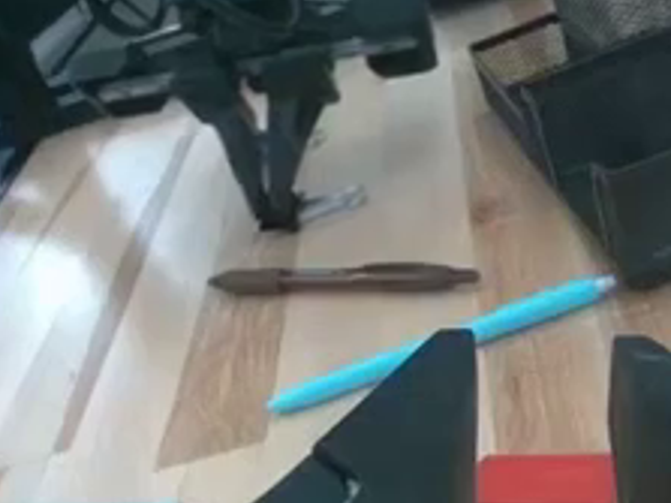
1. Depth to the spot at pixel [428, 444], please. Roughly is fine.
That's 8 centimetres.
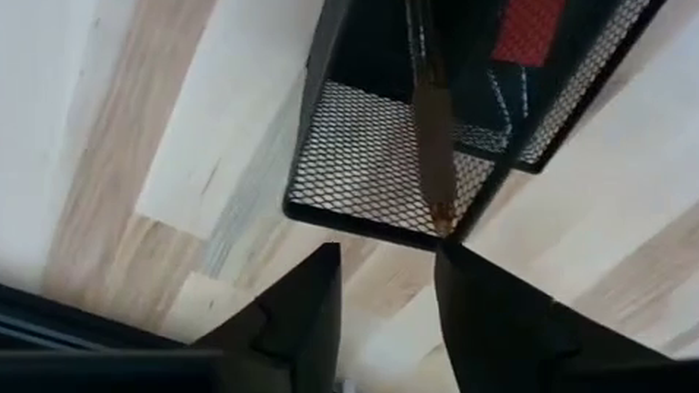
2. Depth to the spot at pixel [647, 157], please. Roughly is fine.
That's 23 centimetres.
